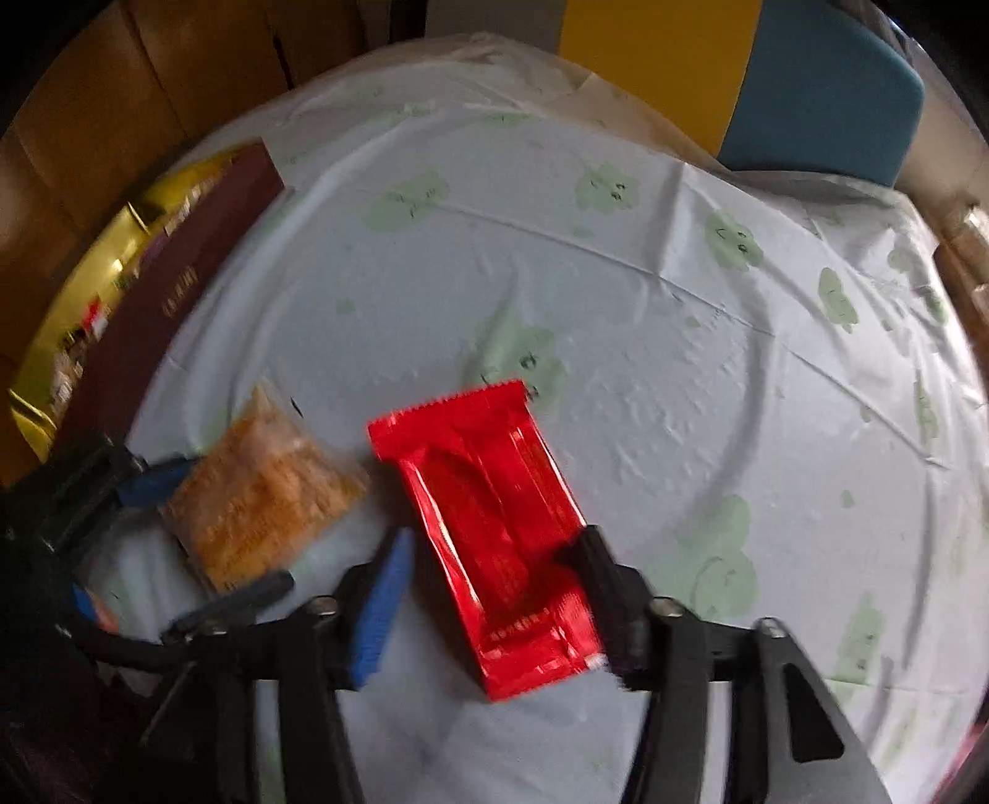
> Should the operator aim the camera further left or right to push the orange packet at (266, 495) out of the frame sooner?
right
> If something were placed exactly halfway between the red snack packet at (489, 514) and the orange packet at (266, 495), would it appear to the right of the red snack packet at (489, 514)?
no
